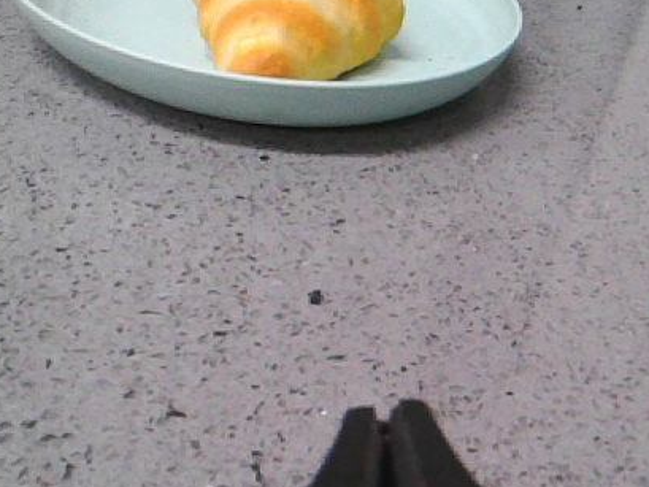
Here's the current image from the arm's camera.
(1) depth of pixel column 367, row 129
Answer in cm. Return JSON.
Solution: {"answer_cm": 28.0}
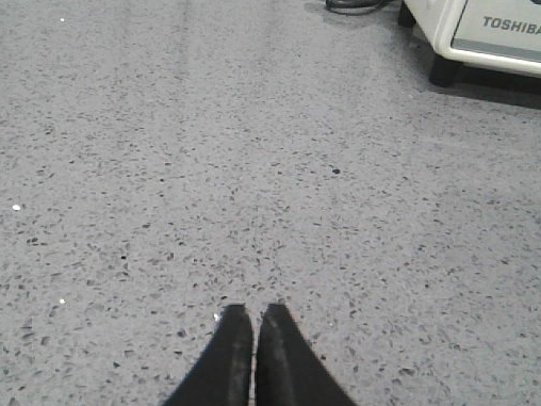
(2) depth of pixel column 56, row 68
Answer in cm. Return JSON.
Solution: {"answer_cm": 30.7}
